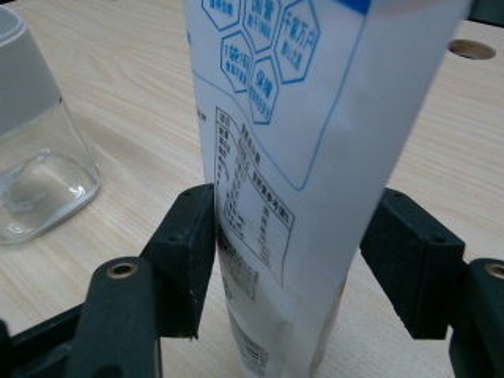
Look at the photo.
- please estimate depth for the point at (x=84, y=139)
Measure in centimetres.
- around 26.4 cm
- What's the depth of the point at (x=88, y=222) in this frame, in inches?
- around 8.2 in
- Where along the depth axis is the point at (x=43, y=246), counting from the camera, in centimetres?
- around 19.6 cm
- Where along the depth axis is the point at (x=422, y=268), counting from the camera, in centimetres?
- around 7.0 cm
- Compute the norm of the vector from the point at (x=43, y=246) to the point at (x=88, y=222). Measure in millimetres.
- around 27 mm
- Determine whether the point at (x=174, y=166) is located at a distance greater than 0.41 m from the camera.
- nope
